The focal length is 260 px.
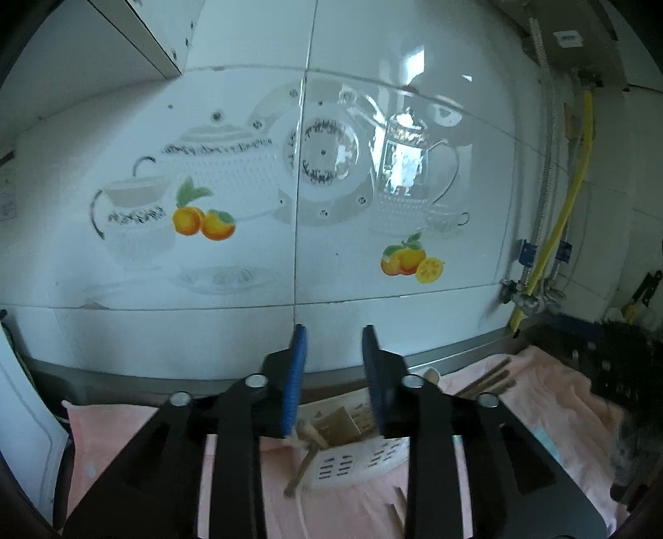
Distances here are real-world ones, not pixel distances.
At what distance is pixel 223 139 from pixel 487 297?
45.2cm

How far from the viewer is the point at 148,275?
0.222 meters

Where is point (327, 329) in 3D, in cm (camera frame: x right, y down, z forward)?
(-0.8, 7.6, 31.1)

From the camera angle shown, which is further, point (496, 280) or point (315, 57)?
point (496, 280)

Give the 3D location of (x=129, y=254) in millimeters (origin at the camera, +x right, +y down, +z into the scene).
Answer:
(-217, -14, 206)

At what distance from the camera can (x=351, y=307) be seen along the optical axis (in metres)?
0.309

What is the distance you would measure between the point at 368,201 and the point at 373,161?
4.5 cm

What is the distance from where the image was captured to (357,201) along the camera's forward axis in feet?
0.861

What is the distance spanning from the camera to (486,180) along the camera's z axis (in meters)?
0.302

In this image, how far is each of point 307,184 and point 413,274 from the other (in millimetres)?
175

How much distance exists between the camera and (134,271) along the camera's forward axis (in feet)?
0.704

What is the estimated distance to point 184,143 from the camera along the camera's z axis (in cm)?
18.9

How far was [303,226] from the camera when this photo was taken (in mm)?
256

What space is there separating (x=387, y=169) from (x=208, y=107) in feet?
0.643

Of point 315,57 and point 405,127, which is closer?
point 315,57

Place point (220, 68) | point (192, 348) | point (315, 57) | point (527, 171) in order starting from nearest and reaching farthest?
point (220, 68) < point (315, 57) < point (192, 348) < point (527, 171)

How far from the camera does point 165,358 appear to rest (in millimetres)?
261

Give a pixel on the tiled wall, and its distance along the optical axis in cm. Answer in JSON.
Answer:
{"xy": [331, 207], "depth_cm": 25.7}
